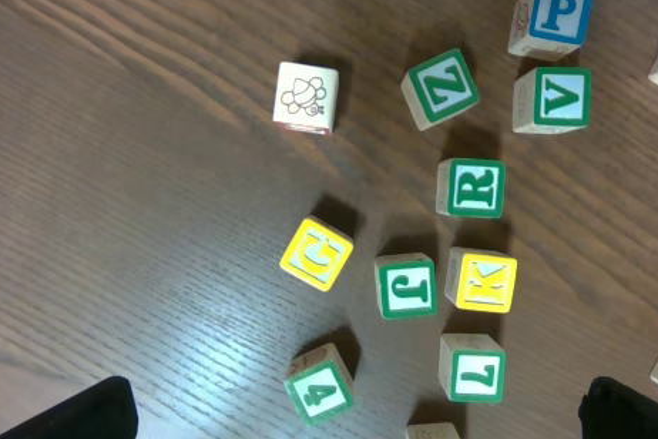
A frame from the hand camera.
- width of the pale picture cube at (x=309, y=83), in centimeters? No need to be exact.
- Close to 3cm.
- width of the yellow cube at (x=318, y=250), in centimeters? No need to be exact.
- Close to 3cm.
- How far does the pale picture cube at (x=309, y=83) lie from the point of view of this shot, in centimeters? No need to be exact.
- I'd say 24cm.
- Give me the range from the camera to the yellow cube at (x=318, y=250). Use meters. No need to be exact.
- It's roughly 0.25m from the lens.
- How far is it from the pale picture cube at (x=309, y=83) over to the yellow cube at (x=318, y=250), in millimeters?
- Best guess: 86mm.
